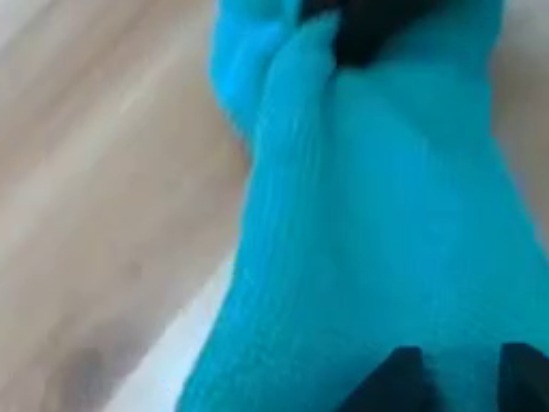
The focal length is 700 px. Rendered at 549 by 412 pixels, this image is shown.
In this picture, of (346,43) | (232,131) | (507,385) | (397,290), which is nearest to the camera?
(507,385)

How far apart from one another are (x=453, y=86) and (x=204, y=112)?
0.06 m

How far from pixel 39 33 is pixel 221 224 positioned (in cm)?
6.8

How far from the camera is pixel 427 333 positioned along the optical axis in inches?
4.25

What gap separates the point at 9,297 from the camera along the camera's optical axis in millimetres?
152

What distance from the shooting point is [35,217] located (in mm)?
158

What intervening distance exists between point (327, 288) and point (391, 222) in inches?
0.65

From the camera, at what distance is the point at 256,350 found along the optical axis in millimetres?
106

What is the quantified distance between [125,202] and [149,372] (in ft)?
0.12

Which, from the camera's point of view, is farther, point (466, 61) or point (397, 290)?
point (466, 61)

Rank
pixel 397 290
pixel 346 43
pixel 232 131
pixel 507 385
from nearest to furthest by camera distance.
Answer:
1. pixel 507 385
2. pixel 397 290
3. pixel 346 43
4. pixel 232 131

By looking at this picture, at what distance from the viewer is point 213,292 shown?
145 mm

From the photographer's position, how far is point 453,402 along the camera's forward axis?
103 mm

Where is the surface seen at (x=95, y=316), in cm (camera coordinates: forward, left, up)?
(14.7, 3.5, -2.3)

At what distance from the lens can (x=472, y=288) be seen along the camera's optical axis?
109 millimetres

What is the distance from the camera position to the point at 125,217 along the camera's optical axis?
15.5 centimetres

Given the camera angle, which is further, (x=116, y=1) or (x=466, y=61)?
(x=116, y=1)

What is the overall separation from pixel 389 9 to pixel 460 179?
0.04 metres

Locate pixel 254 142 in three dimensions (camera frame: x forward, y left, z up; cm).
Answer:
(14.5, 0.3, 1.3)

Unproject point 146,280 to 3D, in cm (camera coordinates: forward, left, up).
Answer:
(14.9, 2.5, -1.5)

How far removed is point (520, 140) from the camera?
5.85 inches

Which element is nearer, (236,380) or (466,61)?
(236,380)
